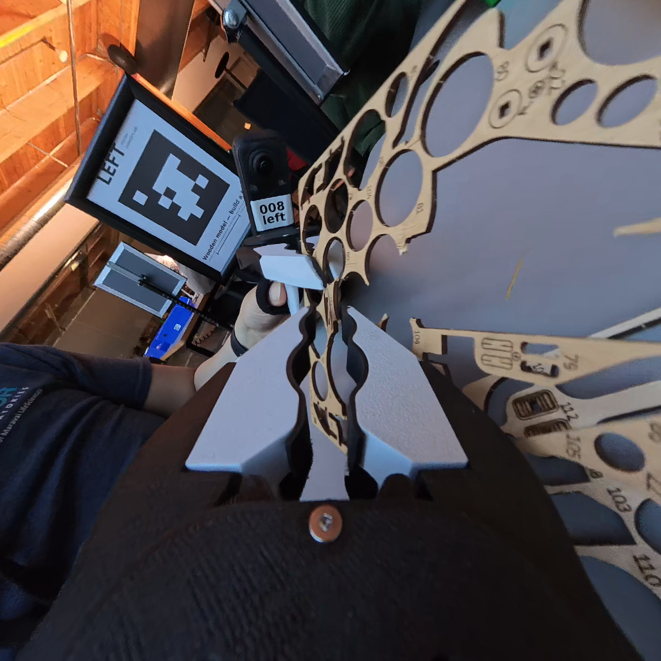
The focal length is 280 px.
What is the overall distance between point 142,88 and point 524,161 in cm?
63.7

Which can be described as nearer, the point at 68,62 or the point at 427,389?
the point at 427,389

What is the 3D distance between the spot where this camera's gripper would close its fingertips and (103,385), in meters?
0.355

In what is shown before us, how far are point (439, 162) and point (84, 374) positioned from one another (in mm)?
430

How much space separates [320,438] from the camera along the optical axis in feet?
0.612

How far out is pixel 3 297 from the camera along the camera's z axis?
3519 mm

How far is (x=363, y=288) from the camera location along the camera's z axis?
0.762 feet

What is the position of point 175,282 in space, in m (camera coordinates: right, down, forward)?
(-0.780, -0.241, 1.392)

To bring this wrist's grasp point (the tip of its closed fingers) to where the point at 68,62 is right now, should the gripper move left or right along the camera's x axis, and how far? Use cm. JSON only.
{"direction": "left", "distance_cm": 357.3}

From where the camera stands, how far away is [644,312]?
9.0 centimetres

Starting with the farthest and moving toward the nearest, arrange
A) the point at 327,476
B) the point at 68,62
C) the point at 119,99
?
the point at 68,62 > the point at 119,99 > the point at 327,476

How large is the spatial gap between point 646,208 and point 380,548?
0.147 m

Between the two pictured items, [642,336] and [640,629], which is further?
[642,336]

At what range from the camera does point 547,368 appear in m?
0.069

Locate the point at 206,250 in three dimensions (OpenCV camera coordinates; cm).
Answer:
(-27.7, -17.9, 62.0)

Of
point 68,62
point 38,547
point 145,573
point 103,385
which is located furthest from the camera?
point 68,62

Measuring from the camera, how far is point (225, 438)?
0.070 m

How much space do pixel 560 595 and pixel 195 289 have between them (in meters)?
1.792

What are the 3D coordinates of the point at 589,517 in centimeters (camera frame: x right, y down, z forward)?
(7.3, 5.2, 7.8)

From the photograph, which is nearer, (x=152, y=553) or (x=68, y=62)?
(x=152, y=553)

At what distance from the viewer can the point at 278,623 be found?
0.130ft

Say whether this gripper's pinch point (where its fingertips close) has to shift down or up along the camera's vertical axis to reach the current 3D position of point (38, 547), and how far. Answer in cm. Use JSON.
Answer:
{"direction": "down", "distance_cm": 18.9}

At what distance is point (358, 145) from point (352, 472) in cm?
70.7

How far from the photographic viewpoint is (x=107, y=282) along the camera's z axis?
128.8 cm

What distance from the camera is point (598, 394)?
3.50 inches

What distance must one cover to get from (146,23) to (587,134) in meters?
6.341

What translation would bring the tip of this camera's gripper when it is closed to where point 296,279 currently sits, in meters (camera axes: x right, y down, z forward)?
(-0.019, -0.018, 0.016)
